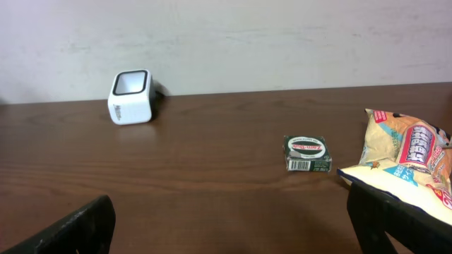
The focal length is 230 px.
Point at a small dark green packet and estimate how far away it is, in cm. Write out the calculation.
Pixel: (308, 154)
Opposite edges: (284, 153), (328, 154)
Apparent span = √((328 − 284)² + (154 − 153)²) = 44 px
Physical span ≈ 6.4 cm
Depth = focal length × physical span / apparent span = 230 × 6.4 / 44 = 33.5 cm
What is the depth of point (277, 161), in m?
0.37
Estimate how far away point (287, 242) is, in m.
0.25
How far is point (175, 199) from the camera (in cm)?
31.8
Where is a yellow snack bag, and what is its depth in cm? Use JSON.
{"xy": [409, 166], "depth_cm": 26.4}
